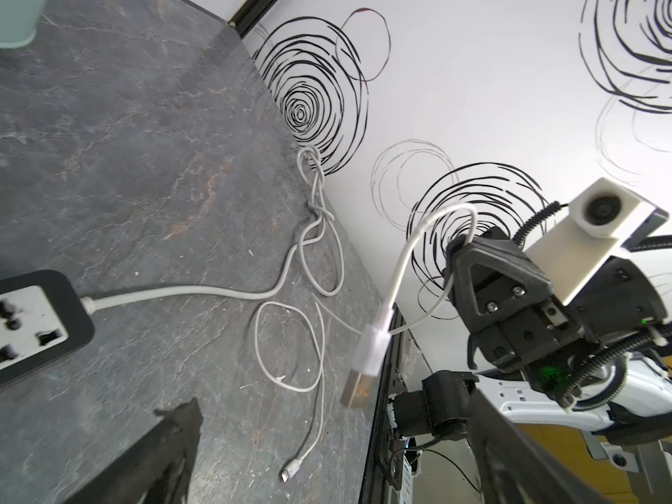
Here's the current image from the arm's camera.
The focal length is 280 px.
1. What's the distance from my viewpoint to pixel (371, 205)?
I'd say 27.7 in.
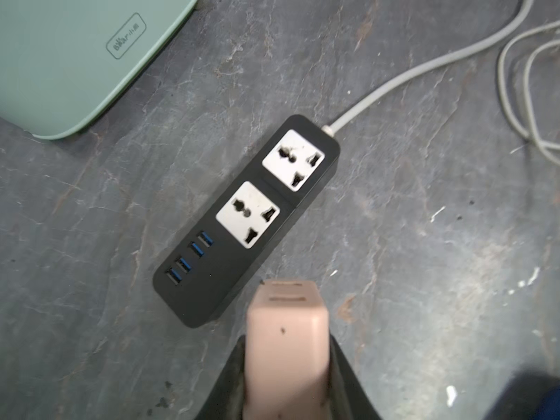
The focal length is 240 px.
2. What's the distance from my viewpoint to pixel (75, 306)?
I'd say 7.8 in.
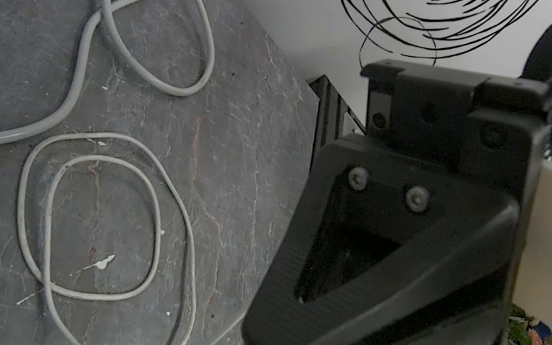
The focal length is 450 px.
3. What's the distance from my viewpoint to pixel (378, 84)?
I'd say 6.4 in.
